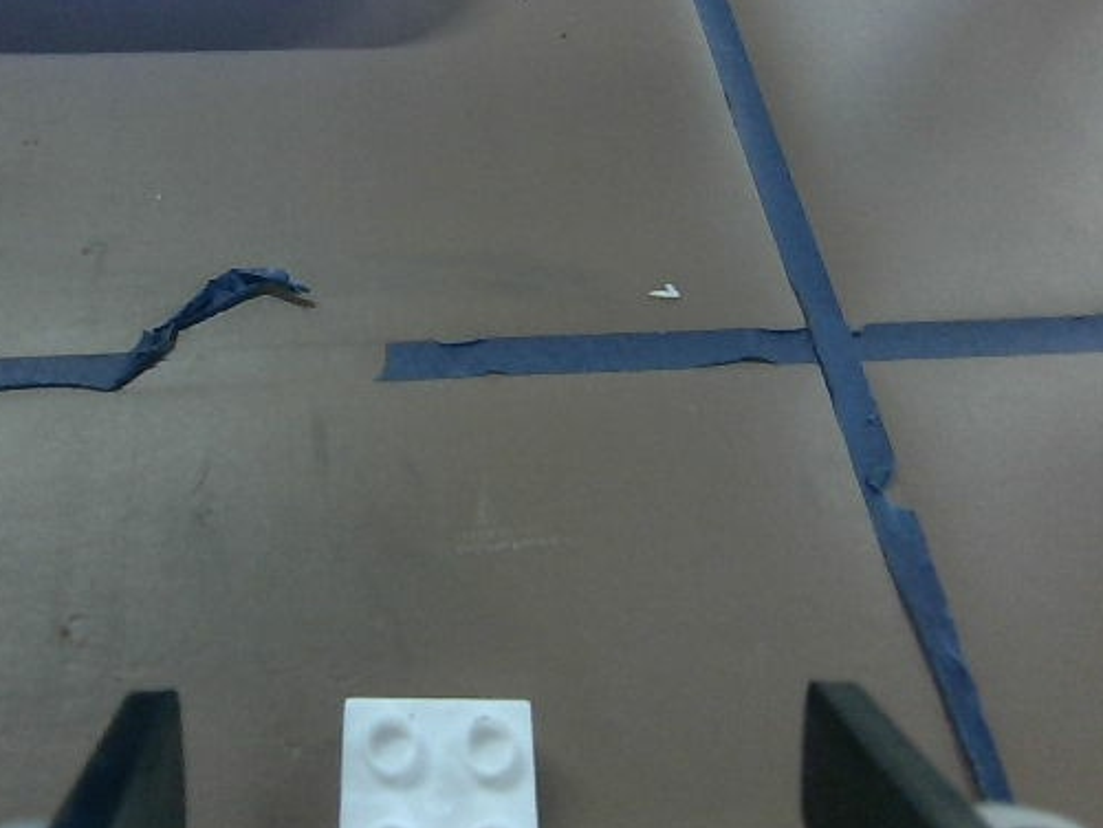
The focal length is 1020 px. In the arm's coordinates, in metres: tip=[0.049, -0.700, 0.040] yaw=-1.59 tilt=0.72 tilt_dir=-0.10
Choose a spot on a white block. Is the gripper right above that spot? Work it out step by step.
White block: pixel (439, 771)
Going straight down, the gripper lands at: (480, 728)
Offset right in the image ~ -0.007 m
Offset up in the image ~ -0.007 m
Image right, in the arm's axes = (cos(yaw), sin(yaw)) = (cos(-1.59), sin(-1.59)) = (-0.019, -1.000)
Image up, in the arm's axes = (-sin(yaw), cos(yaw)) = (1.000, -0.019)
Move = offset right * image right + offset up * image up = -0.007 * (-0.019, -1.000) + (-0.007) * (1.000, -0.019) = (-0.007, 0.007) m
New position = tip + move = (0.049, -0.700) + (-0.007, 0.007) = (0.042, -0.693) m
Distance to move = sqrt((-0.007)**2 + 0.007**2) = 0.010 m
Lined up (within 0.02 m)? 0.010 < 0.02, so yes
